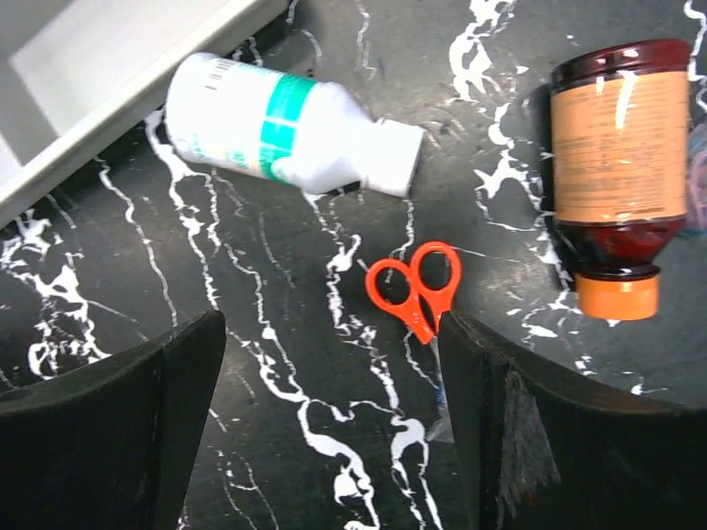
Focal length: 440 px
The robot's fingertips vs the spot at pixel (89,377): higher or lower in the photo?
higher
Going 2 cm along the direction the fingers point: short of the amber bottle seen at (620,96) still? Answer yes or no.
yes
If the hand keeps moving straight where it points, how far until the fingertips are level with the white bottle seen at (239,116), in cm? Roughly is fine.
7 cm
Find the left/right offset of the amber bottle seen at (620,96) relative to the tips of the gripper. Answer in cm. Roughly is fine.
right by 10 cm
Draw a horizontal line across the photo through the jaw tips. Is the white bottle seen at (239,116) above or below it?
above
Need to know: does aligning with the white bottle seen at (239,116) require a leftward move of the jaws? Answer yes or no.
yes
